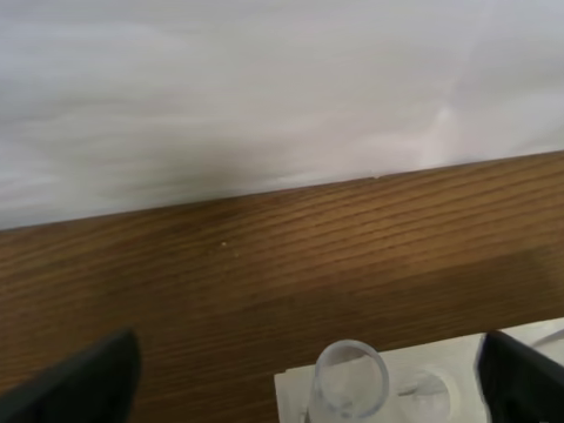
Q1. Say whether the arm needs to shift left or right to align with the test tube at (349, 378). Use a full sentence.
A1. For alignment with the test tube at (349, 378), the direction of travel is right.

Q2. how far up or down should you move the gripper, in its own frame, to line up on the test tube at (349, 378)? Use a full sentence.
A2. The vertical component of the test tube at (349, 378)'s offset from the gripper axis, in the wrist image, is 9.3 centimeters down.

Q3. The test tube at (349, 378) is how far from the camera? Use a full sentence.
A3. The scene depth at the test tube at (349, 378) is 20.1 centimeters.

